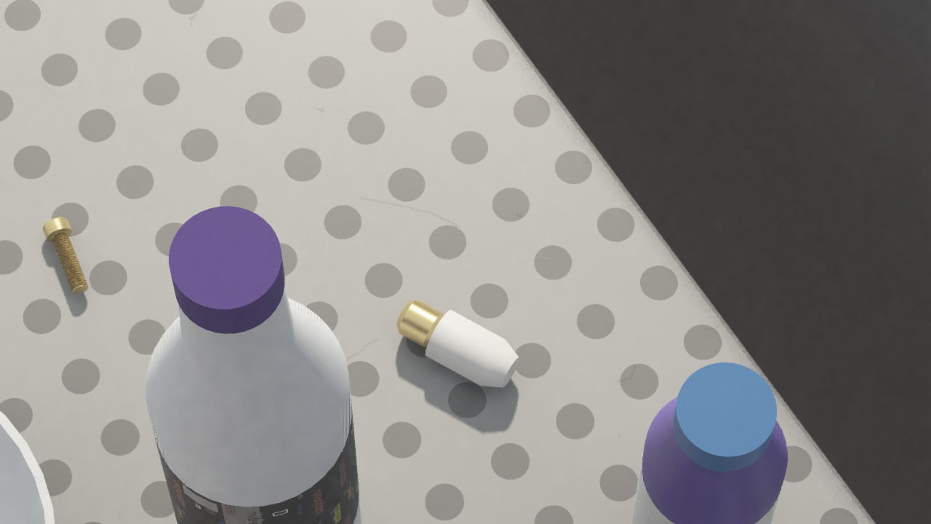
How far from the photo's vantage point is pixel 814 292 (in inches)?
50.29

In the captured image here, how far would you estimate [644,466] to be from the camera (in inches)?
36.42

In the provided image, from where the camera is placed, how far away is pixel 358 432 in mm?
1018

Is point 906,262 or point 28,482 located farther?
point 906,262

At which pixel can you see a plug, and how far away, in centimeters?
(459, 344), 101.2 centimeters

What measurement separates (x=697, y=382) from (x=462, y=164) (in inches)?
7.73

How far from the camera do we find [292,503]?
89.2 centimetres

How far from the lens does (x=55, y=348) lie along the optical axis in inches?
40.54

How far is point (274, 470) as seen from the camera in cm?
86.3

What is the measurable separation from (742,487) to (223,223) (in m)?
0.199

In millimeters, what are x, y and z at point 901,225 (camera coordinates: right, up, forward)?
(168, 14, 1148)

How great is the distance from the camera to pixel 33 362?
1.028m

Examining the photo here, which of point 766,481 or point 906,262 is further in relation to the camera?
point 906,262

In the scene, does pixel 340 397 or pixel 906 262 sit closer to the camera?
pixel 340 397

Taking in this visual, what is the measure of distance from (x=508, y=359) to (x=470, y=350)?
1.3 cm

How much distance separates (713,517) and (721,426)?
4.0cm

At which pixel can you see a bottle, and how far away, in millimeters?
[249, 386], 835 millimeters

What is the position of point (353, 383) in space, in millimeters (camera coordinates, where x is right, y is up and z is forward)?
(-38, -42, 1025)

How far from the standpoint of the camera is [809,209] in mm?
1229
